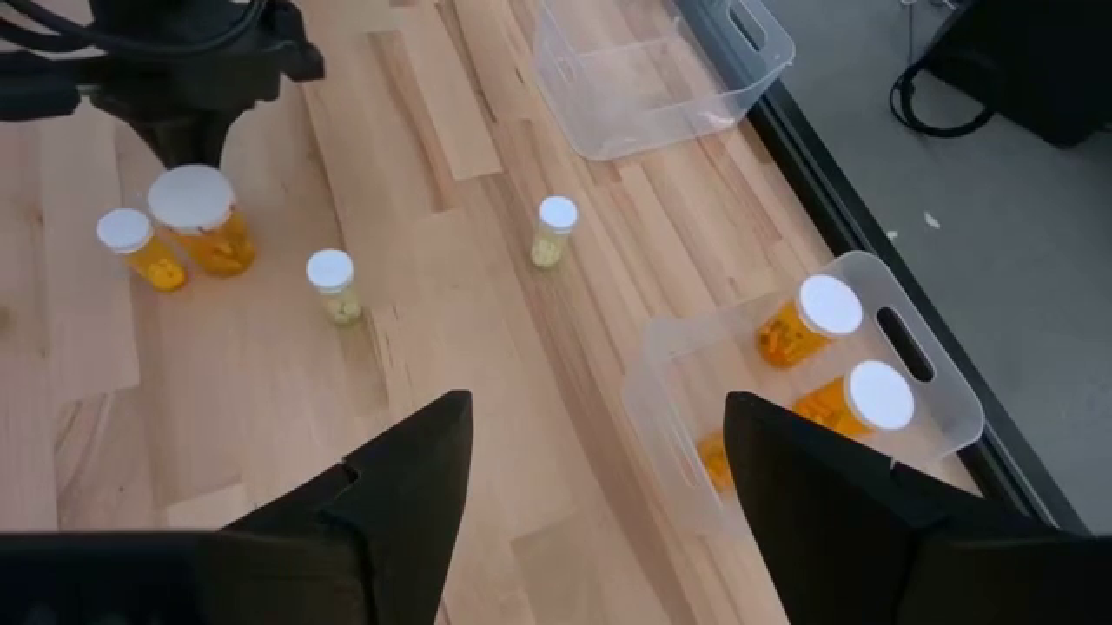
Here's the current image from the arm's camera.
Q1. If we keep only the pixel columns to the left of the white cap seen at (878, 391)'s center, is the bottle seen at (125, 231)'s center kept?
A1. Yes

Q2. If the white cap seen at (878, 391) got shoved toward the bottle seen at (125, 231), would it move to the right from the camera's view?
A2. No

